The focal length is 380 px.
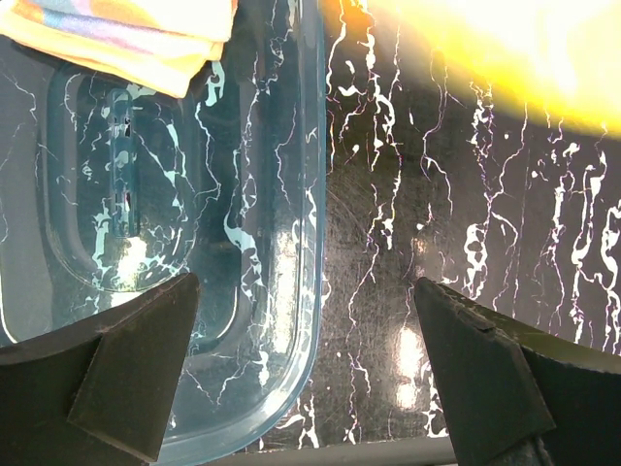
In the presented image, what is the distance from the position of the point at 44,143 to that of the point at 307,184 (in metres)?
0.190

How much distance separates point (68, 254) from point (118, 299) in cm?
4.7

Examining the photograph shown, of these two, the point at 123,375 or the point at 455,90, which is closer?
the point at 123,375

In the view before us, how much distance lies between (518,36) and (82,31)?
1.208 ft

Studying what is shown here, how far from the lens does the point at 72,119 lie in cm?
26.3

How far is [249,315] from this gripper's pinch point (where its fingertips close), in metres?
0.166

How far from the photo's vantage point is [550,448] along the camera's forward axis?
0.223ft

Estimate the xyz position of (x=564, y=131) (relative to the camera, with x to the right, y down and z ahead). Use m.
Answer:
(0.253, -0.105, 0.376)

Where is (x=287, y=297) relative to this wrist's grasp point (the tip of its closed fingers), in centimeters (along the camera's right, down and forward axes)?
(-1.8, 3.1, 16.1)

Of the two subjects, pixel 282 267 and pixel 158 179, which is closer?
pixel 158 179

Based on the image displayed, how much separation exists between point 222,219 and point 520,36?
1.078 ft

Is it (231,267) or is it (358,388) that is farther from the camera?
(358,388)

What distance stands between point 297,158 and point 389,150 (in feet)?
0.270

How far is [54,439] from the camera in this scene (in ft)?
0.225

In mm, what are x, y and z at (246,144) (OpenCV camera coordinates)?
(-51, -72, 296)

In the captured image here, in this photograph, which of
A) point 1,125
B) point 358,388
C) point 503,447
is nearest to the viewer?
point 503,447

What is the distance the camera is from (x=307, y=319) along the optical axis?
315 millimetres

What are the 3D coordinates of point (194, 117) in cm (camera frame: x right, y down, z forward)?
(-8.9, -9.0, 28.4)

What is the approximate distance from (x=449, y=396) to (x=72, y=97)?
0.969 ft

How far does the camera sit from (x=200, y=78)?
28.4 cm

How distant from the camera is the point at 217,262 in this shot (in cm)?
29.4

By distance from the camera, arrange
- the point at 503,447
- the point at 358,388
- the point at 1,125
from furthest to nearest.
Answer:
the point at 358,388 > the point at 1,125 > the point at 503,447

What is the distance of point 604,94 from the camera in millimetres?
387

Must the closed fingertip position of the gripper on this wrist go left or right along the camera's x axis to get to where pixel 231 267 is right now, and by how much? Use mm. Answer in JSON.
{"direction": "left", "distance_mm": 61}

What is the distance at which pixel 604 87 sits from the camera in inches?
15.20

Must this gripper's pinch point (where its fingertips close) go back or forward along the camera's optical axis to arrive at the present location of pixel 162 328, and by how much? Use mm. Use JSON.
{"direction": "back", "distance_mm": 35}

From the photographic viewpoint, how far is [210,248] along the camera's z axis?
0.292 metres
